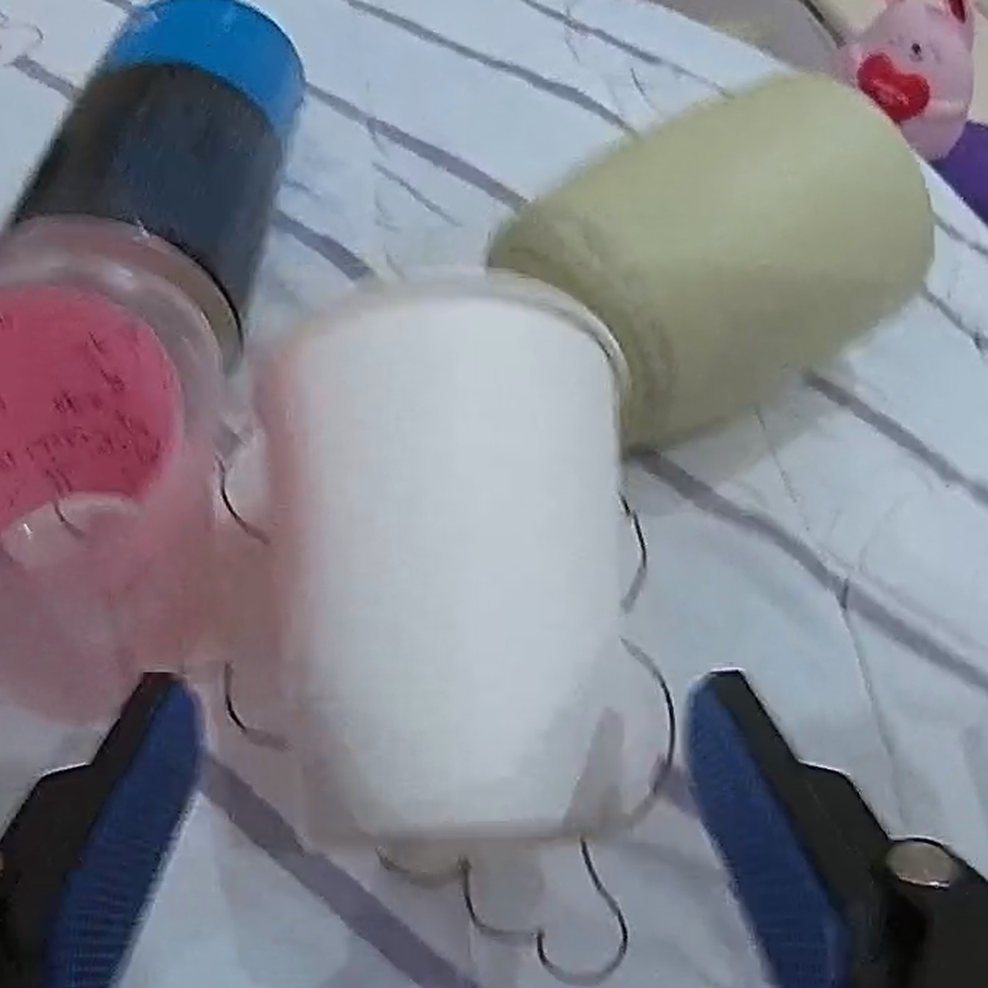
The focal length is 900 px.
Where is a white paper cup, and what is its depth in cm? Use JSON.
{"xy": [452, 543], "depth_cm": 12.7}
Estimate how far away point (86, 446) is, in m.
0.175
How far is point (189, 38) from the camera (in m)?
0.211
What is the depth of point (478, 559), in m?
0.126
